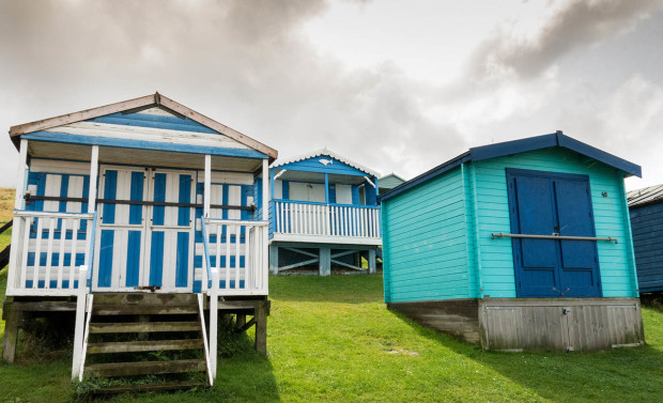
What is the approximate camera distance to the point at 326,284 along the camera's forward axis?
1639cm

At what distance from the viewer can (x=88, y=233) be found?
26.2 feet

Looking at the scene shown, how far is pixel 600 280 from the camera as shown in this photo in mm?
11320

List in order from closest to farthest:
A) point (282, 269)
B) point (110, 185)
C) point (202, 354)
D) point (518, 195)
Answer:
point (202, 354) < point (110, 185) < point (518, 195) < point (282, 269)

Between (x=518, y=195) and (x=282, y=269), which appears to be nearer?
(x=518, y=195)

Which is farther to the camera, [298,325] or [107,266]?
[298,325]

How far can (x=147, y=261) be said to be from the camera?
9.24 m

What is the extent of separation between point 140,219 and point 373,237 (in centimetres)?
1026

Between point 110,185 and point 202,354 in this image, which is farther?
point 110,185

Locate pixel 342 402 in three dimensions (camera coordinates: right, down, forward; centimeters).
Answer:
(14, 251, 711)

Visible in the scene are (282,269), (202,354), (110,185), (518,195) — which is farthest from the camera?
(282,269)

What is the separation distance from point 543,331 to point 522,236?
178 centimetres

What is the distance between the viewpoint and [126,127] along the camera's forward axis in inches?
342

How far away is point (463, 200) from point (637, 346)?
457 centimetres

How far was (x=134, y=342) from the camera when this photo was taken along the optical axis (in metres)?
7.26

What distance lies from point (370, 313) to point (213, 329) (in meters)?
5.43

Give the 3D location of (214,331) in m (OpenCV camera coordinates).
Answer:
(-1.57, 1.75, 7.62)

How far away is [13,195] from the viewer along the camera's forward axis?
110 feet

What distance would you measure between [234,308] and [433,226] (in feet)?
16.1

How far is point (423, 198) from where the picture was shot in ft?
39.7

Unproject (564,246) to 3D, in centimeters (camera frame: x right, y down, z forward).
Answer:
(454, 88, 1111)

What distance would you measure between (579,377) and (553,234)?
10.3 ft

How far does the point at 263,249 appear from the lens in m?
8.66
